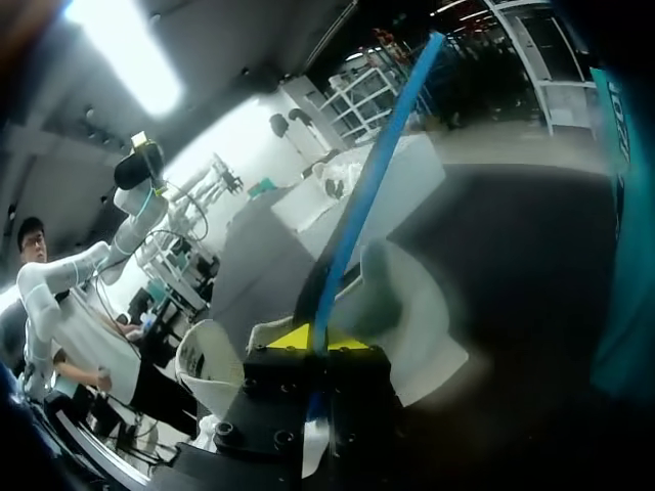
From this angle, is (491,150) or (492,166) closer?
(492,166)

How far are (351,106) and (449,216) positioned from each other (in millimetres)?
4042

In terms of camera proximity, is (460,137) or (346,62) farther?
(346,62)

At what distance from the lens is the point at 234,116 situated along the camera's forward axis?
11.908 ft

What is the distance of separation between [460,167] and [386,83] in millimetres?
3076

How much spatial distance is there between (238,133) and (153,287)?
339.0 centimetres

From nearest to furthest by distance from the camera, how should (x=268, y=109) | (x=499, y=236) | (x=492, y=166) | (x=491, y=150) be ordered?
(x=499, y=236) → (x=492, y=166) → (x=491, y=150) → (x=268, y=109)

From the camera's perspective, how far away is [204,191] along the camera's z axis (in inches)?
85.38

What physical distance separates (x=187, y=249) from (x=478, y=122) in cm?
528.5

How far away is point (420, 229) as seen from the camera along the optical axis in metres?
0.296

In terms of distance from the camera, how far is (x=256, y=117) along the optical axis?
12.481ft

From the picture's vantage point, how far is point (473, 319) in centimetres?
15.0

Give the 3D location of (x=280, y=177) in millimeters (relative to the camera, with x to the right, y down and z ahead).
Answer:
(-829, -1441, 4290)

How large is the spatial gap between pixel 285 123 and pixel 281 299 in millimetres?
4538

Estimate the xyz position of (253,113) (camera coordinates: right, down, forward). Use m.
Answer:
(-1.418, -2.811, 3.759)

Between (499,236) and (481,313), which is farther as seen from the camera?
(499,236)

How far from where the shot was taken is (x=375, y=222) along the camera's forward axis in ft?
1.056

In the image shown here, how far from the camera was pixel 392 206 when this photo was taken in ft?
1.062

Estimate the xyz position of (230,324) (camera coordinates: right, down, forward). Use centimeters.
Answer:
(-21.0, 18.2, 45.1)

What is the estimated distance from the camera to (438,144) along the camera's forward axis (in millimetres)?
2444

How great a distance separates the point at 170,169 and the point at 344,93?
12.066ft

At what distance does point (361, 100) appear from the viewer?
3169mm

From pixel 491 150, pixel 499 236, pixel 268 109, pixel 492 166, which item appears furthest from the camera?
pixel 268 109
